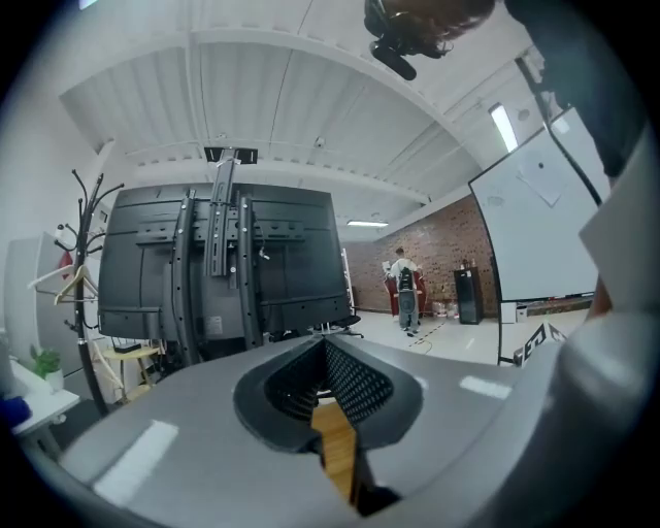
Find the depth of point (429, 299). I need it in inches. 110.2 in.
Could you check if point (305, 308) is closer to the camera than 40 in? Yes.
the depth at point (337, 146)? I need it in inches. 64.1 in.
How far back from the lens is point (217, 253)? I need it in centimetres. 43.0 cm.
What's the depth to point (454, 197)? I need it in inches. 94.4 in.
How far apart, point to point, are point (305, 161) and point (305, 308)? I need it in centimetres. 190.2 cm.
